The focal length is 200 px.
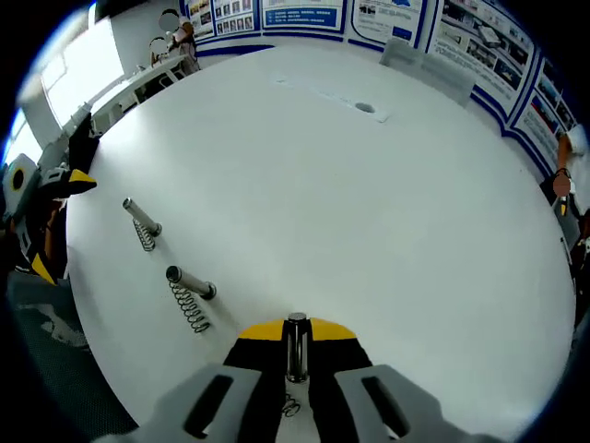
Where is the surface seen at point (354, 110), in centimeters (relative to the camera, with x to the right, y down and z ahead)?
(10.3, -21.8, 30.3)

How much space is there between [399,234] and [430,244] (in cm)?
4.1

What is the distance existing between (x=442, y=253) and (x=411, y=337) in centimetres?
10.0

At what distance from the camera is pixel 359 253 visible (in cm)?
17.5

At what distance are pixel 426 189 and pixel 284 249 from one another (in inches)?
7.89

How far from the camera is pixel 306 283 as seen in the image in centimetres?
16.1

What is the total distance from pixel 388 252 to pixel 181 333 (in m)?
0.211

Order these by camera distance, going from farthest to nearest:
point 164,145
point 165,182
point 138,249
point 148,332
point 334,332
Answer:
point 164,145 > point 165,182 > point 138,249 > point 148,332 > point 334,332

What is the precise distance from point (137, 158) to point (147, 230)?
19.6 centimetres

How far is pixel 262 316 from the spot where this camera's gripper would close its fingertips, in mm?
42

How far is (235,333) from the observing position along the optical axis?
0.139m

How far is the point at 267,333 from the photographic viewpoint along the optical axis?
0.274 feet

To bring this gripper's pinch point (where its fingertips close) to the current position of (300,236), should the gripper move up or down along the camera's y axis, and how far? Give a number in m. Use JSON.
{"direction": "up", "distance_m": 0.054}

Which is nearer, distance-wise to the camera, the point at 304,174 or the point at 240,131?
the point at 304,174

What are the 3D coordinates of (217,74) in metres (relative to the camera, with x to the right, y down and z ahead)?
(-0.266, -0.502, 0.446)

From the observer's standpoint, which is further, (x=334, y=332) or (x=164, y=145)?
(x=164, y=145)

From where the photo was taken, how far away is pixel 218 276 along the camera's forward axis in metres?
0.162

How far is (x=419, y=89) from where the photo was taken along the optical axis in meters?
0.446

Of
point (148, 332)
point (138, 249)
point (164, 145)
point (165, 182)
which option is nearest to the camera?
point (148, 332)

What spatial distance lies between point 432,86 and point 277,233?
0.902 meters

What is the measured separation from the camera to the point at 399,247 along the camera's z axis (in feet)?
0.581

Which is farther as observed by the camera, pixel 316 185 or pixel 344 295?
pixel 316 185

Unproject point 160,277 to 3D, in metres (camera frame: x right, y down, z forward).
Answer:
(-0.140, 0.050, 0.157)

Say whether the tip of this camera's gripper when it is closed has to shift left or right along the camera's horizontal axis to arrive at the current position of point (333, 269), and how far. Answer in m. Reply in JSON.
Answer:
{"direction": "right", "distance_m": 0.027}

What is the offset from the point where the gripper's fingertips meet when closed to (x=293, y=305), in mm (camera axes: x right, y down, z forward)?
(-8, 3, 26)

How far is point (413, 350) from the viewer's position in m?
0.129

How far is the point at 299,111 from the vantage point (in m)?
0.291
